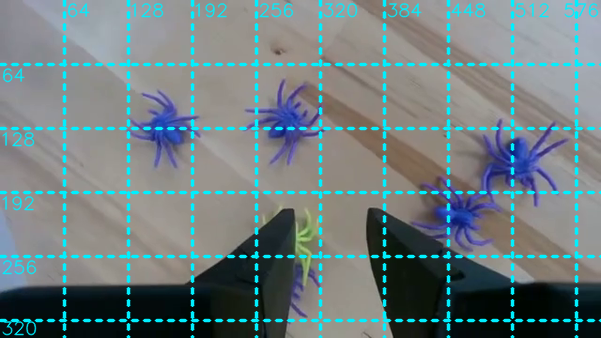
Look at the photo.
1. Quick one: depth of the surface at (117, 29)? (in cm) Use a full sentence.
The depth at the surface at (117, 29) is 14.0 cm.
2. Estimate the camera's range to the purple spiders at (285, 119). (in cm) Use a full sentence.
The distance from the camera to the purple spiders at (285, 119) is 13.1 cm.
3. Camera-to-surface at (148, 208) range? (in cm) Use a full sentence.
The distance between the lens and the surface at (148, 208) is 14.7 cm.
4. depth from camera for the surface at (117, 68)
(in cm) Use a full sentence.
The depth at the surface at (117, 68) is 14.2 cm.
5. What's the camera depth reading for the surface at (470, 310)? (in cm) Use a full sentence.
In this image, the depth of the surface at (470, 310) is roughly 5.0 cm.
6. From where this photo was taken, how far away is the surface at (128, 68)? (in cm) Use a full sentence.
The distance between the lens and the surface at (128, 68) is 14.1 cm.
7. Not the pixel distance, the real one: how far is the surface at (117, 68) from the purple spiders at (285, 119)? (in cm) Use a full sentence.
As the crow flies, the surface at (117, 68) to the purple spiders at (285, 119) is 8.5 cm.
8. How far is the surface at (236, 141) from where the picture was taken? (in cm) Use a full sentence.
Along the camera's viewing axis, the surface at (236, 141) is 13.7 cm out.
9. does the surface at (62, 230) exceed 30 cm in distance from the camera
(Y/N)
N
